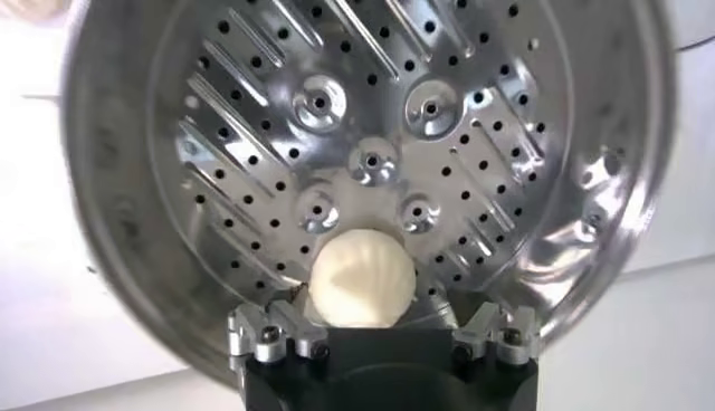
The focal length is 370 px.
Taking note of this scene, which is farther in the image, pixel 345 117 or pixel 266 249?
pixel 266 249

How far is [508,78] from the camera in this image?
0.24m

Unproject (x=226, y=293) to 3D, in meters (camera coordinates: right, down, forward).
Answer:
(-0.101, 0.064, 0.272)

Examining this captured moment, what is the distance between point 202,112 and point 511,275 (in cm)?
24.8

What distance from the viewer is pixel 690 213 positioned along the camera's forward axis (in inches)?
19.50

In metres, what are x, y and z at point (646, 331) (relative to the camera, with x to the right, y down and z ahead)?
(0.338, 0.147, 0.430)

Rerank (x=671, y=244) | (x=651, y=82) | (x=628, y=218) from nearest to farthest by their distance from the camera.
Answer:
1. (x=651, y=82)
2. (x=628, y=218)
3. (x=671, y=244)

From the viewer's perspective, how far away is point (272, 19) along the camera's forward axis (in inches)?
8.20

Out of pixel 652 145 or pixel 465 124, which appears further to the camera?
pixel 465 124

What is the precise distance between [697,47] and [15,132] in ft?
2.30

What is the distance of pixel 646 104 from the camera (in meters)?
0.18

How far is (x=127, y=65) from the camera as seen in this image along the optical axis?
18.0cm

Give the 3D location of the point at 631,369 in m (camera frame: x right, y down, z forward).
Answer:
(0.294, 0.176, 0.395)

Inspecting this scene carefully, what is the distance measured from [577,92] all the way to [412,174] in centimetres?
11.7

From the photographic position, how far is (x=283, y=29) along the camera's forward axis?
211mm

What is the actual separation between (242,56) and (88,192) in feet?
0.36

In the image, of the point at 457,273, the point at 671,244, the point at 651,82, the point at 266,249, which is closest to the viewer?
the point at 651,82

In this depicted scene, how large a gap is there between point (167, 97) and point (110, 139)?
46 millimetres

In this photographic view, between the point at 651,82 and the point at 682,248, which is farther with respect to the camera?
the point at 682,248

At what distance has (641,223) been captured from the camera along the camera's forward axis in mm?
203

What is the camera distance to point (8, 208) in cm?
36.8

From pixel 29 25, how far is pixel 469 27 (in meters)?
0.36

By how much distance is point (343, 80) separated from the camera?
226 mm
